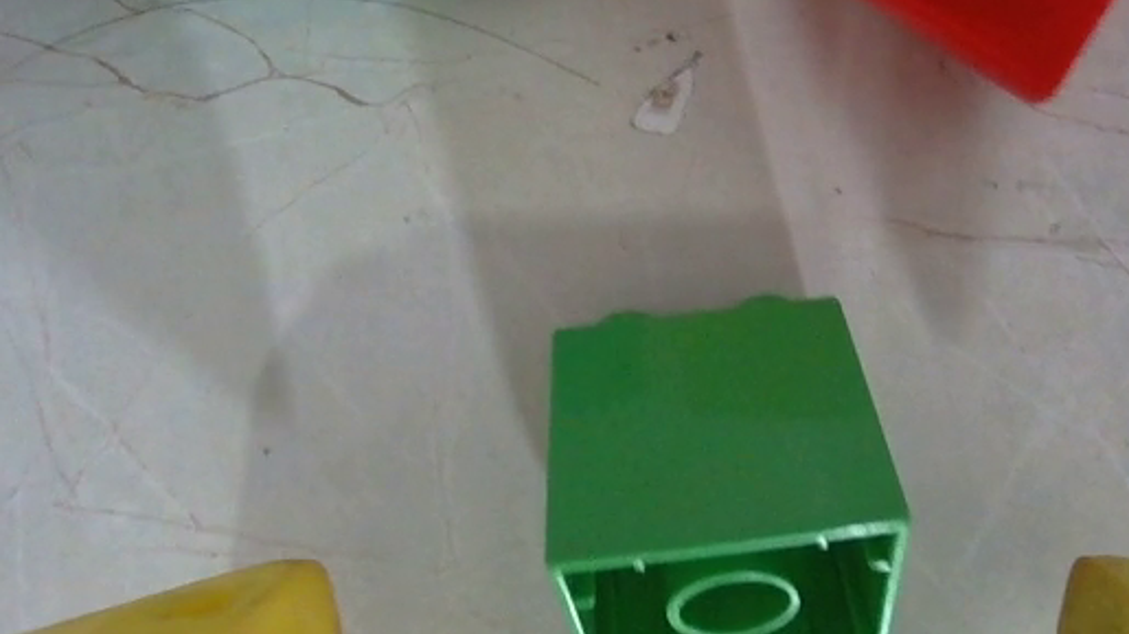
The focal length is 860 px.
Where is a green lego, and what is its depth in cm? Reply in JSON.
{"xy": [728, 518], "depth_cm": 7.5}
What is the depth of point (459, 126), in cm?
10.6
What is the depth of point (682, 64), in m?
0.107
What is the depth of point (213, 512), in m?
0.103
